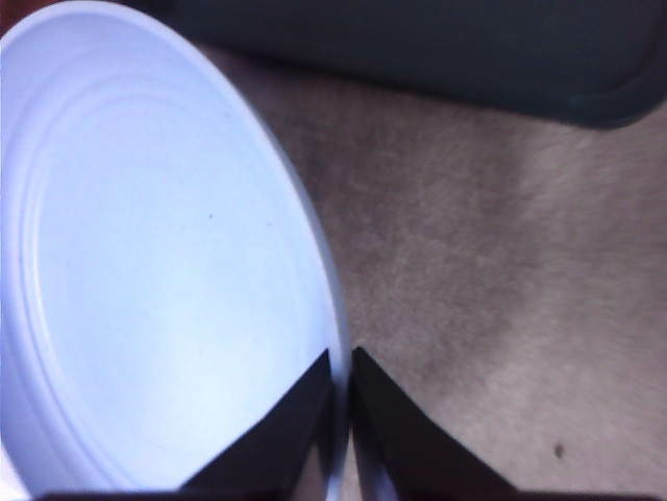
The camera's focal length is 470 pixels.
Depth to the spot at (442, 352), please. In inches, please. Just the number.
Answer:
7.9
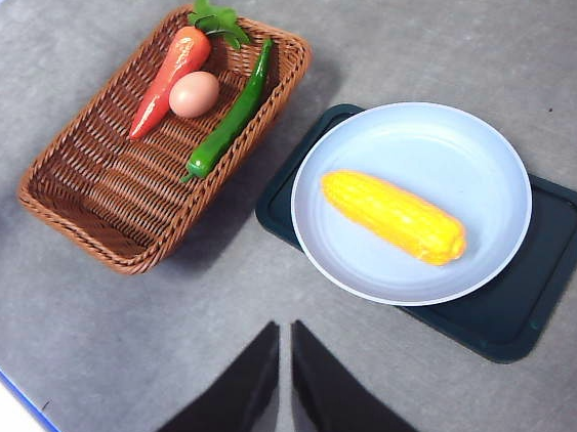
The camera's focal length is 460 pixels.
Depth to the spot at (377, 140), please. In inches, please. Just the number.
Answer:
17.8
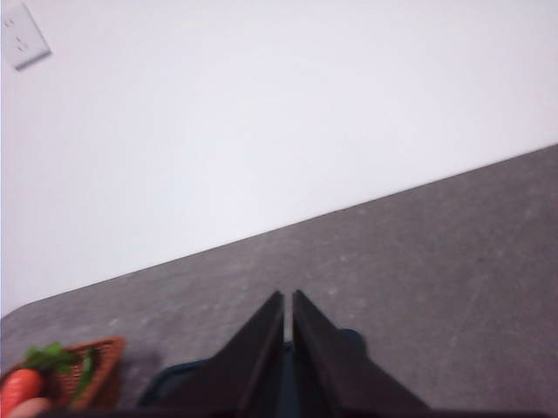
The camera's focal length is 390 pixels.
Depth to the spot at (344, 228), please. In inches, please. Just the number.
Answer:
27.4
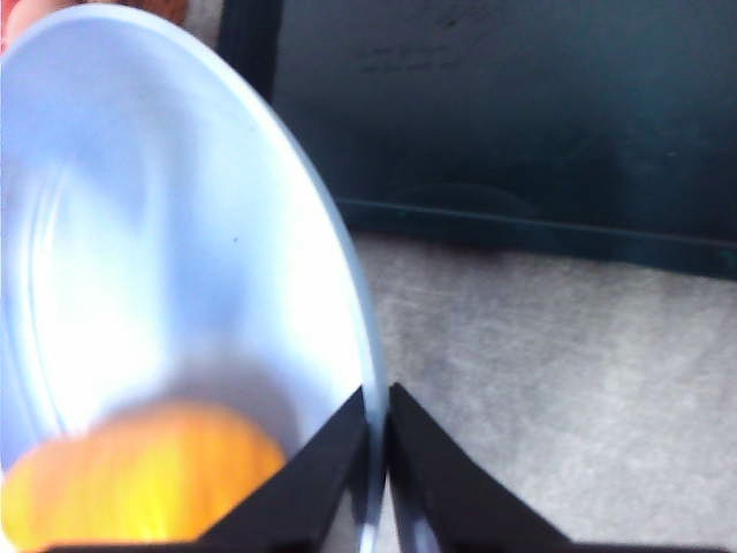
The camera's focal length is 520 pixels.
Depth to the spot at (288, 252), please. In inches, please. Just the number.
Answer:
5.4
